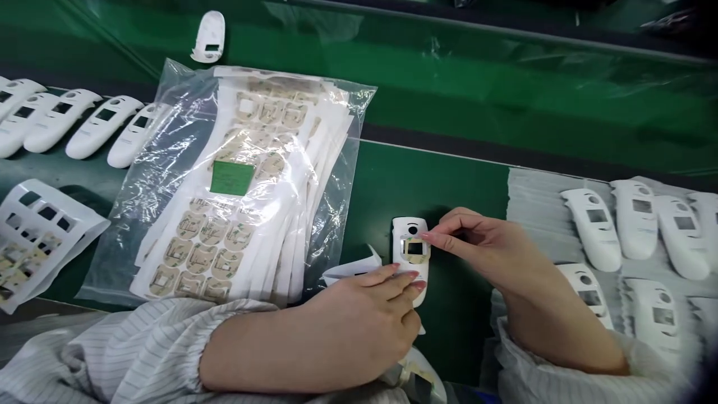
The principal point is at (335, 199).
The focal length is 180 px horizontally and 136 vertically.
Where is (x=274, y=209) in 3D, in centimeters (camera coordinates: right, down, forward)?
(-7.2, 1.6, 20.7)

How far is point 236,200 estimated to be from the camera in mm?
208

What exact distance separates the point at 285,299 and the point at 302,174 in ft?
0.637

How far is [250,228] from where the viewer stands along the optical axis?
0.201m

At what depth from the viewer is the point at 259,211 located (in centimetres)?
20.5

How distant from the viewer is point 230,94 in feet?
0.733

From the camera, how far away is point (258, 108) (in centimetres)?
22.6

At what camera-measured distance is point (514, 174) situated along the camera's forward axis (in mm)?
237

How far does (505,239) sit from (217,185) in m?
0.300

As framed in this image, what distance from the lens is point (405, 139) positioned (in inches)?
9.73

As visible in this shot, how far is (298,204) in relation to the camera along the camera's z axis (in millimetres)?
215

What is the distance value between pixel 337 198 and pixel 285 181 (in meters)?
0.073

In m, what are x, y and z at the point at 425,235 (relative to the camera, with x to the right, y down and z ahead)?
(0.097, 0.051, 0.188)

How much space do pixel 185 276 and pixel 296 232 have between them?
0.136m

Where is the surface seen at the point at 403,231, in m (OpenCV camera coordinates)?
(0.084, 0.052, 0.215)

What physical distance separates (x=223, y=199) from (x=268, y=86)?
0.647 ft

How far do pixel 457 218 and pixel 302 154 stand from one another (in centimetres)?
20.3

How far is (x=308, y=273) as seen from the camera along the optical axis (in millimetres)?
215
